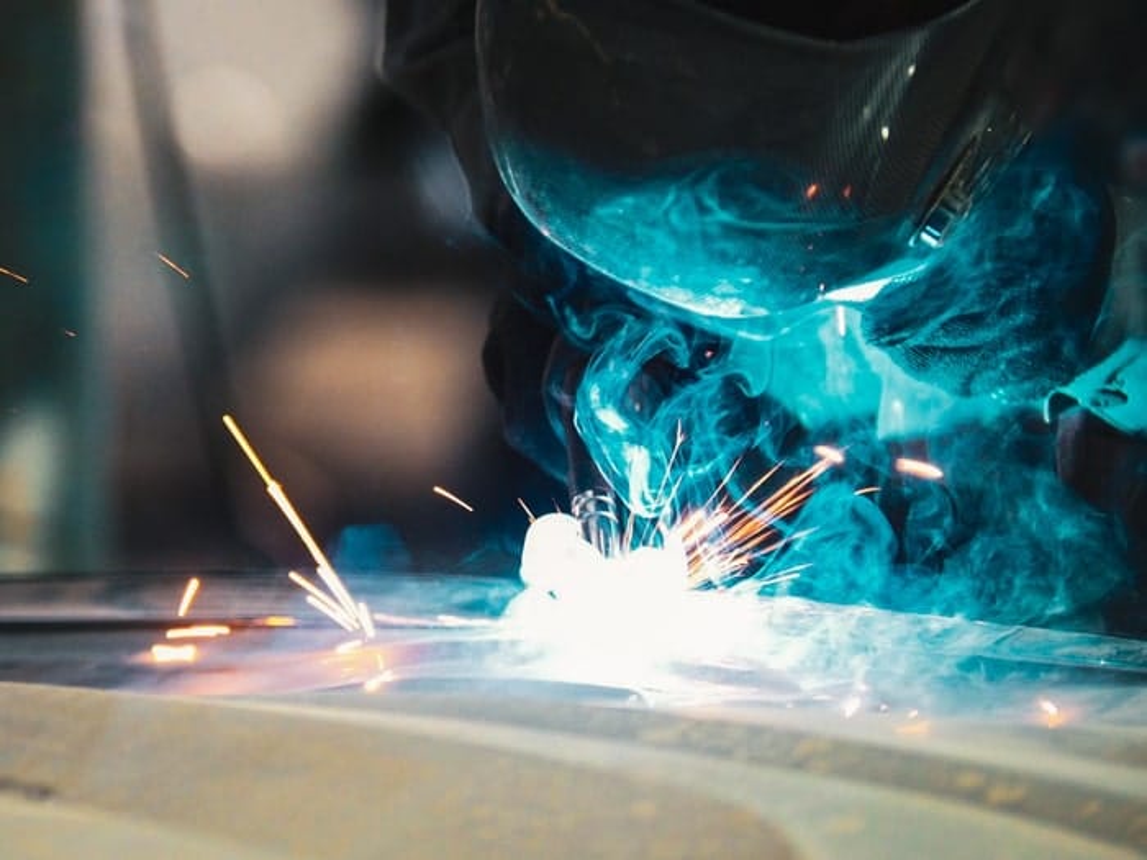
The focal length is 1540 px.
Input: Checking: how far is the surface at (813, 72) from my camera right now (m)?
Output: 0.639 metres
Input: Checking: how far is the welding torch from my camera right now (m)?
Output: 0.769 metres
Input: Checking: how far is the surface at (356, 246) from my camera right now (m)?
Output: 0.803 metres
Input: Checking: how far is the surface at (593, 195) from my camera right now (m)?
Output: 0.682 metres
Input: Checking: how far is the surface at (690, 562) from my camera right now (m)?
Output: 0.767 metres
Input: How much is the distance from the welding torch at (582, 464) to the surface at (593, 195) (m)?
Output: 0.149 metres
